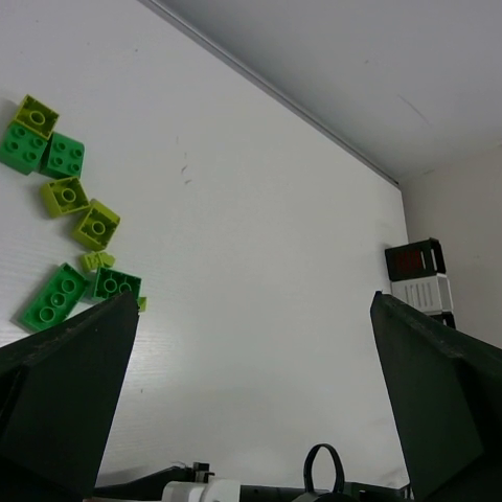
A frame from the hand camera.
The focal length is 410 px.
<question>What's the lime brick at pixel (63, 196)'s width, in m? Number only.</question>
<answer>0.036</answer>
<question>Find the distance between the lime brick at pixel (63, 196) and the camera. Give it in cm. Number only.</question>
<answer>39.3</answer>
